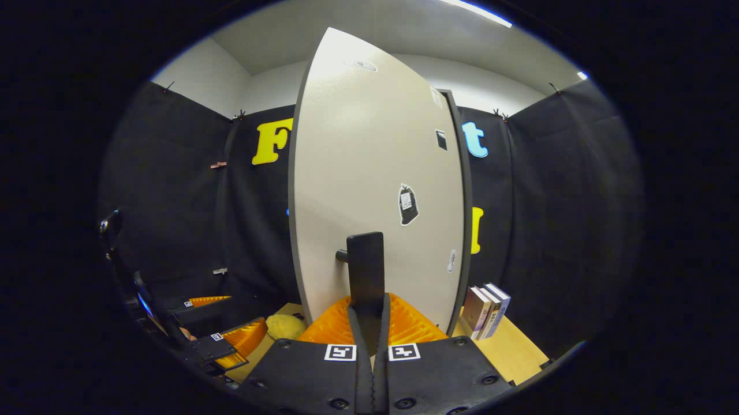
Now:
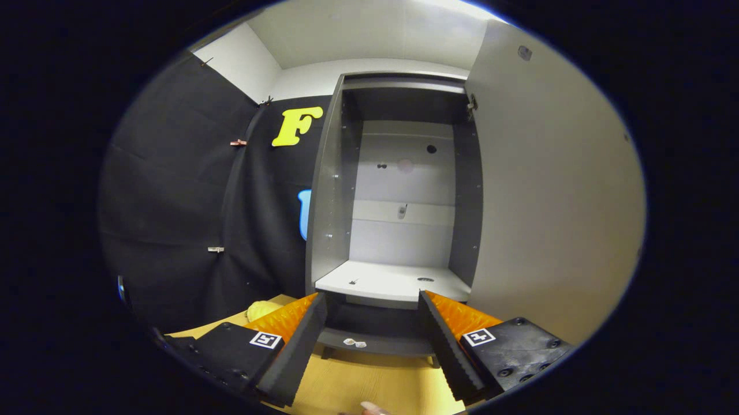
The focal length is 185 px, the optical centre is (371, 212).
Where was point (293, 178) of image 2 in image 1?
[279, 195]
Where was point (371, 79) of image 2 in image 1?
hidden
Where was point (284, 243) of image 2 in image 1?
[281, 257]
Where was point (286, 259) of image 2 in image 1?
[285, 271]
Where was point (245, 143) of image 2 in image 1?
[225, 164]
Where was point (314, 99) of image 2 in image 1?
[288, 109]
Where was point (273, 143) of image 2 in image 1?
[253, 161]
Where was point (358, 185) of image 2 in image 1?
hidden
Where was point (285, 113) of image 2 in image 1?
[260, 127]
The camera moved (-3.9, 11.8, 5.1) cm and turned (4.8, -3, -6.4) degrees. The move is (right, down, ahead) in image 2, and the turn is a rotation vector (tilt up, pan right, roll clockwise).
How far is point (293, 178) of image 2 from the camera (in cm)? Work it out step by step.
In image 1: (279, 195)
Lens distortion: too large to triangulate
Depth ≈ 82.6 cm
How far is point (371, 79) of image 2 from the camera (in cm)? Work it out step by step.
In image 1: hidden, so can't triangulate
Depth ≈ 38.5 cm
